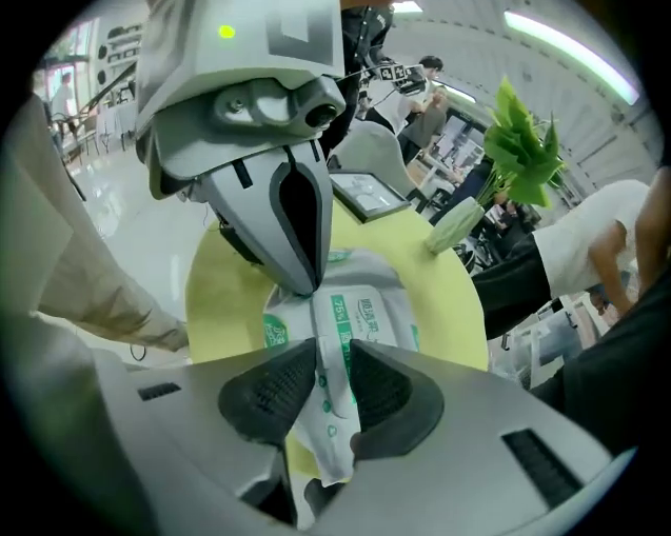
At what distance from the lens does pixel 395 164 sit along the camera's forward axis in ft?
2.421

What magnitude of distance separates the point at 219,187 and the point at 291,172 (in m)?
0.057

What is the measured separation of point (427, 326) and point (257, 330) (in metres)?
0.204

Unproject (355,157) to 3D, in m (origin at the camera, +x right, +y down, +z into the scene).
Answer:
(0.101, -0.559, 0.695)

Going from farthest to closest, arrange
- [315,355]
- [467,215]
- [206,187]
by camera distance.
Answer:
1. [467,215]
2. [315,355]
3. [206,187]

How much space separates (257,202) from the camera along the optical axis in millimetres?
88

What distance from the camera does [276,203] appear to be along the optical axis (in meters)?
0.098

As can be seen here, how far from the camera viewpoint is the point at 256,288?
14.4cm

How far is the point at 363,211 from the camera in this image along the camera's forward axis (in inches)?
10.35

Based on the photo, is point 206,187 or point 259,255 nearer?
point 206,187

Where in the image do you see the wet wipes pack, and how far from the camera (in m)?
[377, 313], 0.132 m

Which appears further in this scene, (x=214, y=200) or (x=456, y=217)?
(x=456, y=217)

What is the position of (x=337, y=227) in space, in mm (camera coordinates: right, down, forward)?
(3, -60, 231)

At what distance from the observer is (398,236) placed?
28.1 cm

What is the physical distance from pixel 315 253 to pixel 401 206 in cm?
31.2

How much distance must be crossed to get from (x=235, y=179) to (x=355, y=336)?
13.1 centimetres

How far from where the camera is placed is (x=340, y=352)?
0.347 ft

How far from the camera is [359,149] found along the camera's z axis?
673mm
